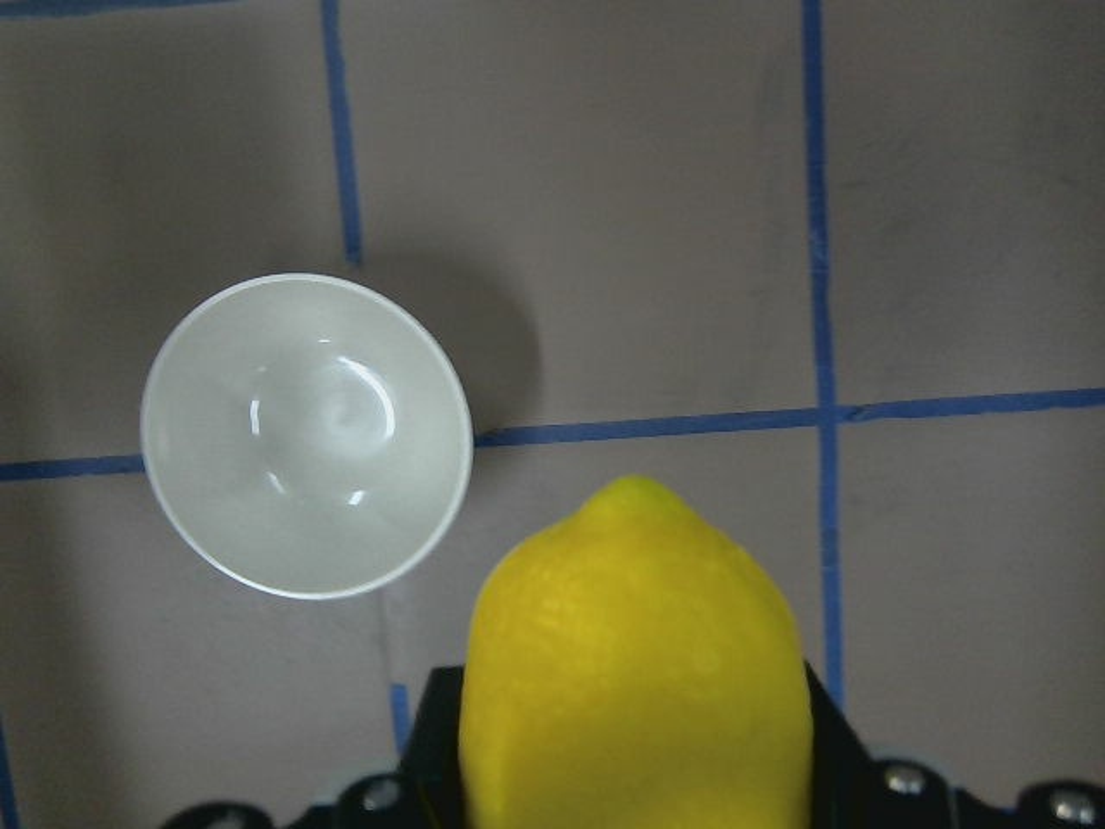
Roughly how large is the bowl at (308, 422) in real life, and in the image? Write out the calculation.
Physical span ~ 15.2 cm
Opposite edges: (187, 316), (425, 555)
Apparent span = sqrt((425 - 187)**2 + (555 - 316)**2) = 337 px
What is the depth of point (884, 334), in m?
0.425
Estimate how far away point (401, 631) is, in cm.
45.4
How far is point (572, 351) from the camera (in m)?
0.429
